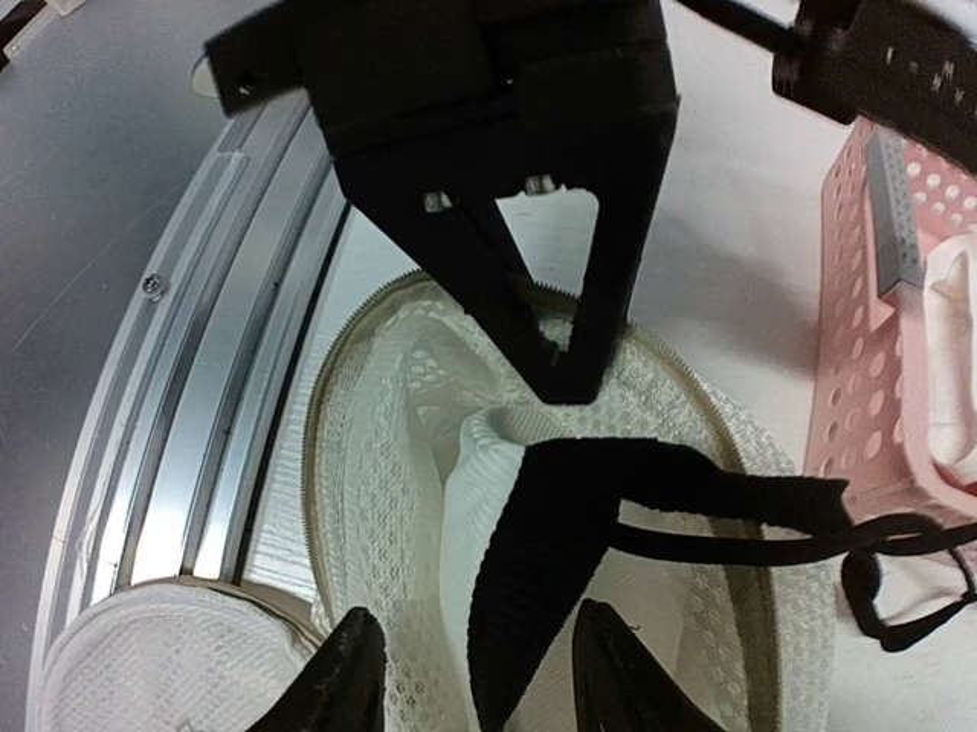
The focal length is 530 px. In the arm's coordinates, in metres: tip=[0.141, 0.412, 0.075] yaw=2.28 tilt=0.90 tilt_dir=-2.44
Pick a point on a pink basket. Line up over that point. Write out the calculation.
Pink basket: pixel (893, 199)
Where the gripper would land: (480, 628)
Offset right in the image: about 0.146 m
Offset up in the image: about 0.116 m
Image right, in the arm's axes = (cos(yaw), sin(yaw)) = (cos(2.28), sin(2.28)) = (-0.651, 0.759)
Image up, in the arm's axes = (-sin(yaw), cos(yaw)) = (-0.759, -0.651)
Move = offset right * image right + offset up * image up = 0.146 * (-0.651, 0.759) + 0.116 * (-0.759, -0.651) = (-0.183, 0.035) m
New position = tip + move = (0.141, 0.412) + (-0.183, 0.035) = (-0.042, 0.447) m
Distance to move = sqrt((-0.183)^2 + 0.035^2) = 0.186 m
Lined up to begin with (within 0.02 m)? 0.186 >= 0.02, so no
